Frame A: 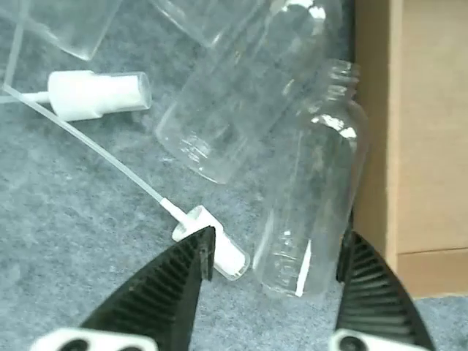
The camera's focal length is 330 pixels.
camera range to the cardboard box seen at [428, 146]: 18.4 cm.
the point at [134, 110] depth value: 16.9 cm.
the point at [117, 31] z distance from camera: 16.0 cm.
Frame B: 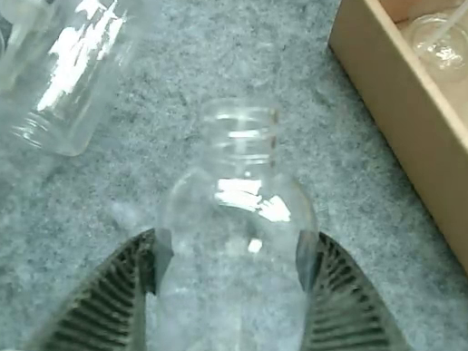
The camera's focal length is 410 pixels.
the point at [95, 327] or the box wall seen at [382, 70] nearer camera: The point at [95, 327].
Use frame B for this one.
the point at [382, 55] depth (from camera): 16.5 cm.
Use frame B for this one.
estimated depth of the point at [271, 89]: 19.3 cm.
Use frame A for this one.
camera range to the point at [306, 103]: 17.4 cm.
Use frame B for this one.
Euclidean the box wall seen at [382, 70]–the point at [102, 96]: 12.3 cm.
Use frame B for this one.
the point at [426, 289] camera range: 16.5 cm.
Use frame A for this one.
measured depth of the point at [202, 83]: 16.8 cm.
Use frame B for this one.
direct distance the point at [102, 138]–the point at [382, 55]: 12.3 cm.
